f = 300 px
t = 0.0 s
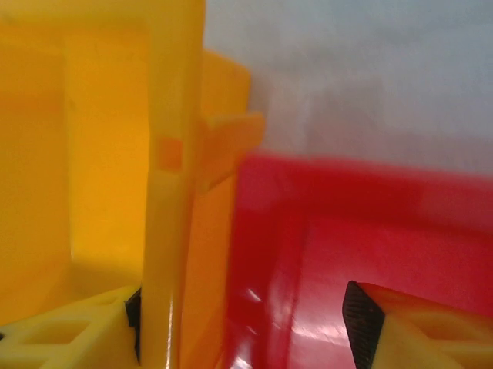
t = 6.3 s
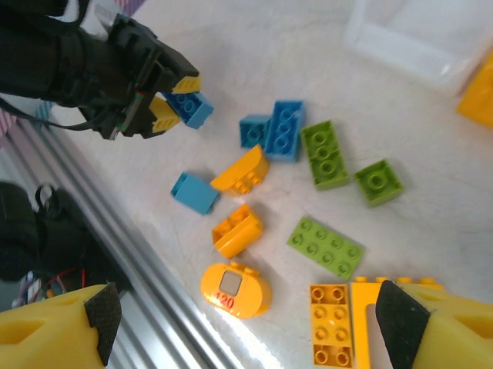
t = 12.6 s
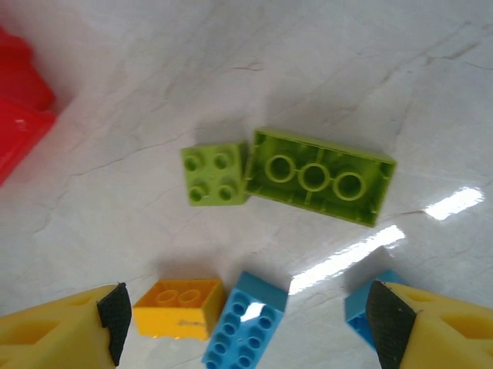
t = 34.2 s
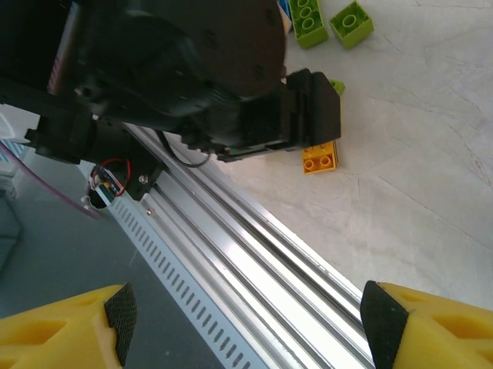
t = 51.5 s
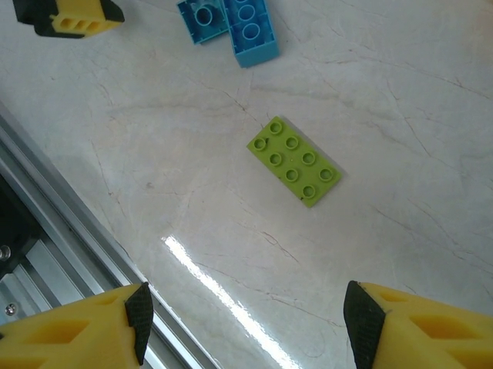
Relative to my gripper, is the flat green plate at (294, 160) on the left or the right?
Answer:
I'm going with right.
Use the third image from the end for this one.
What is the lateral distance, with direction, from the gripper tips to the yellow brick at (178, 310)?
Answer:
About 3.8 cm to the left, I think.
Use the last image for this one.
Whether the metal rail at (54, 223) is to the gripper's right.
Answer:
no
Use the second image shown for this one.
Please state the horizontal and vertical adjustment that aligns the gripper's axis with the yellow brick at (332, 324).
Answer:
Shift 7.1 cm to the right and 13.7 cm down.
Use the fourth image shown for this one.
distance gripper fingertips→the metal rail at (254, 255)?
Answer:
Around 24.3 cm to the metal rail at (254, 255).
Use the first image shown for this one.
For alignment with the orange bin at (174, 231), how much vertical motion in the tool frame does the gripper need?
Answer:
Move 3.2 cm up.
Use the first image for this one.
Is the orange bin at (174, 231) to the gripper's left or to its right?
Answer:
I'd say left.
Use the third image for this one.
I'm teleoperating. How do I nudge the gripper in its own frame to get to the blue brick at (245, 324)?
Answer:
Move 0.0 cm to the left, 7.6 cm down and 5.3 cm forward.
